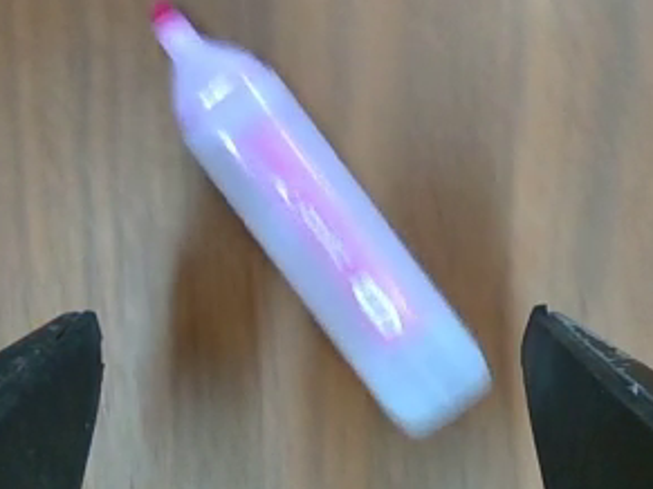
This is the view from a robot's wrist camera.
Q1. From the image, estimate how long the pink pen @ 250,133 really is. Report lengths in cm.
A1. 10.5

Q2. Can I get the width of the pink pen @ 250,133? Report lengths in cm.
A2. 2.4

